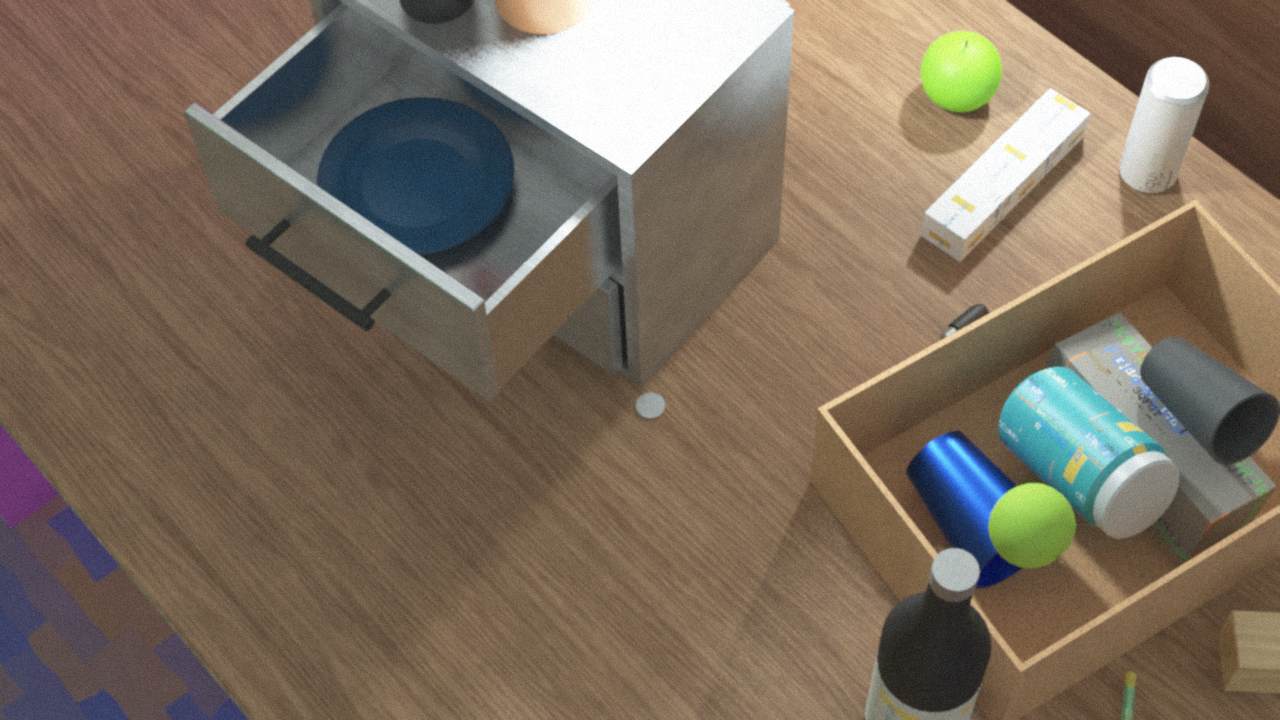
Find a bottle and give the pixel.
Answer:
[932, 648]

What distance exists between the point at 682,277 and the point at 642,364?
8.7 cm

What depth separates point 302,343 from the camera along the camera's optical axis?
1.672 meters

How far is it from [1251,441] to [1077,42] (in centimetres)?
88.3

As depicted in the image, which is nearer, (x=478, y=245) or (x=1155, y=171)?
(x=478, y=245)

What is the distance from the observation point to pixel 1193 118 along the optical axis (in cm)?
164.6

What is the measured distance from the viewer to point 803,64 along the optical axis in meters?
1.826

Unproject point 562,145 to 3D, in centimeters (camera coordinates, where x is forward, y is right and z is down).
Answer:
(152.9, -6.3, -17.3)

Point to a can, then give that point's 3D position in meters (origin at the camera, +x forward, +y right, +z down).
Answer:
(1163,124), at (1.648, 0.456, -0.205)

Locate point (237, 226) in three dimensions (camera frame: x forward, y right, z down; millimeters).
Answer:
(1741, -370, -123)

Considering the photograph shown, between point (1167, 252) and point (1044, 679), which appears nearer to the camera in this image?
point (1044, 679)

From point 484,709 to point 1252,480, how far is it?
0.632m

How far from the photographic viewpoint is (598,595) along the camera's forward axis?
153.6cm

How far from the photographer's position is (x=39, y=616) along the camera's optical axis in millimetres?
2535

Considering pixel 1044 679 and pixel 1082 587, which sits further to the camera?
pixel 1082 587

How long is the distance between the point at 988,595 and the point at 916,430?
16.0cm

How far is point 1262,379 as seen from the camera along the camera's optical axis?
5.285 ft

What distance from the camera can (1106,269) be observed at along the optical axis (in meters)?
1.578

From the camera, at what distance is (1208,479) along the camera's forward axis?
1.492m
